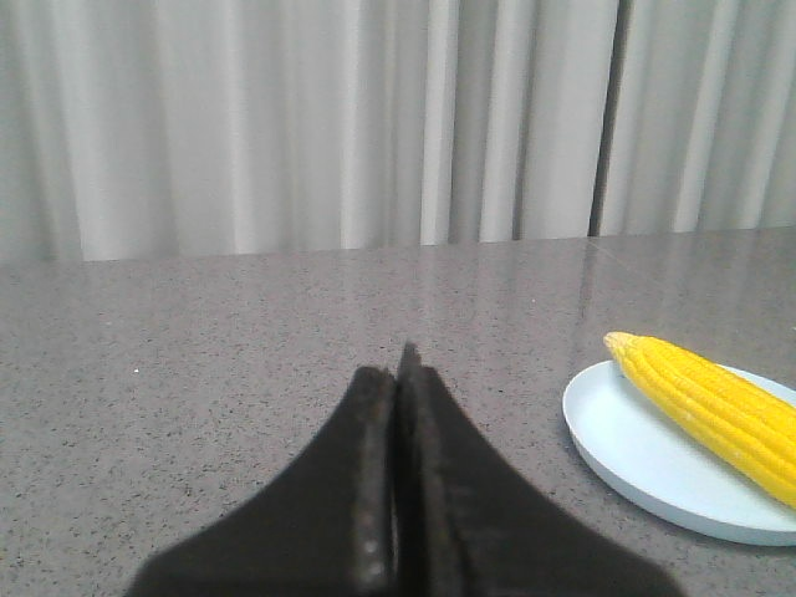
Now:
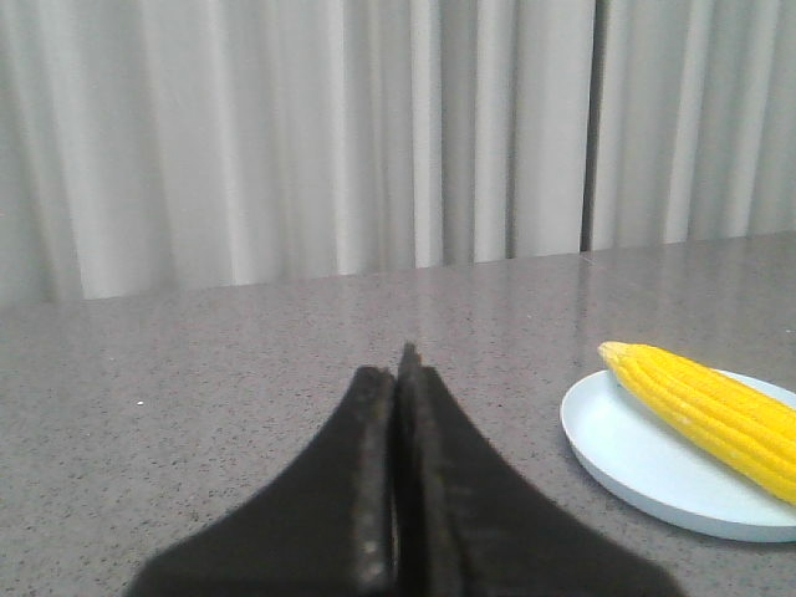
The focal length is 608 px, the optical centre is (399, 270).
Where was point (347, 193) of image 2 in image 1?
[354, 166]
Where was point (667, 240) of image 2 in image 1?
[677, 229]
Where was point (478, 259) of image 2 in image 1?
[484, 239]
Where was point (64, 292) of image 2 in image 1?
[63, 253]
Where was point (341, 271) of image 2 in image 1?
[345, 245]
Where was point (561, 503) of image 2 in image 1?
[559, 496]
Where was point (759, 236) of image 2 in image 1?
[771, 230]
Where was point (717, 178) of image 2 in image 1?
[731, 168]
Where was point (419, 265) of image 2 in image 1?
[424, 242]
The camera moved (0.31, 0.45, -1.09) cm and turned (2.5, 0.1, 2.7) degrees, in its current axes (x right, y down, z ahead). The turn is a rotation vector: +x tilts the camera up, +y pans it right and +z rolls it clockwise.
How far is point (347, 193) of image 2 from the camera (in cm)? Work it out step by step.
Same point in image 1: (354, 166)
Lens distortion: small
With the camera's turn undone = (354, 166) rotated by (-2.5, -0.1, -2.7) degrees = (349, 195)
Shift in x = 349 - 347 = 2 px, too small to triangulate
Depth by eye ≈ 76.5 cm
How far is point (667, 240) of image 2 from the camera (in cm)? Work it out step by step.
Same point in image 1: (677, 229)
Lens distortion: small
With the camera's turn undone = (677, 229) rotated by (-2.5, -0.1, -2.7) degrees = (673, 243)
Shift in x = 673 - 667 = 6 px, too small to triangulate
Depth by eye ≈ 90.1 cm
